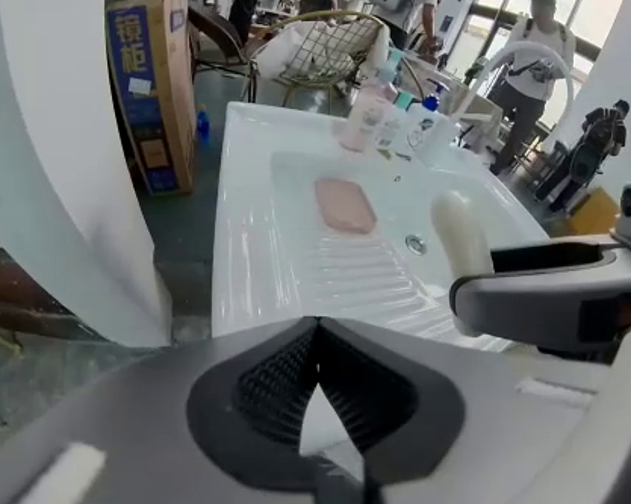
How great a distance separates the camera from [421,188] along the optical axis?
50.7cm

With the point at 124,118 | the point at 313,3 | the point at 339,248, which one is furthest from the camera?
the point at 313,3

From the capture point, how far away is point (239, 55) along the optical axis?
33.19 inches

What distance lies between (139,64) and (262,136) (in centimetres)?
48.3

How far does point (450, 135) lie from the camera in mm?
415

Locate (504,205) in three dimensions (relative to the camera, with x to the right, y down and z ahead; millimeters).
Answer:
(488, -101, 483)

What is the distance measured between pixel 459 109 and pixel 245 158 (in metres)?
0.457

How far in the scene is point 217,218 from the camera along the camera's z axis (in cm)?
21.2

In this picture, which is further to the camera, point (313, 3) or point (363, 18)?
point (313, 3)

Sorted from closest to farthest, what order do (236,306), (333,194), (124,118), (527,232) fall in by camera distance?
1. (236,306)
2. (333,194)
3. (527,232)
4. (124,118)

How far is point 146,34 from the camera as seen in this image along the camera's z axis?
330 millimetres

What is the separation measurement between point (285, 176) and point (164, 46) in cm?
52.0

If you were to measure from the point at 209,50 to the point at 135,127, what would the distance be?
89.8cm

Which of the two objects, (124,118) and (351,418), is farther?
(124,118)

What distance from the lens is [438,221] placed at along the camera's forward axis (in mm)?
122

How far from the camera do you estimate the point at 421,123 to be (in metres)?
0.390

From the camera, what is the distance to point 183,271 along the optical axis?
735 millimetres

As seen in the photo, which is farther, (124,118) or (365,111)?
(124,118)

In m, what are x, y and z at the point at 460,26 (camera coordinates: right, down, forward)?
(3.468, -5.025, 3.153)

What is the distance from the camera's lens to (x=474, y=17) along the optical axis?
279.6 cm

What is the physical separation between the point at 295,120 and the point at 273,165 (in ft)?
0.380

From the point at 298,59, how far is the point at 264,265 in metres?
0.721

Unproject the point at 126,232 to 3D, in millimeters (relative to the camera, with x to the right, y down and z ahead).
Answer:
(-439, -28, 444)
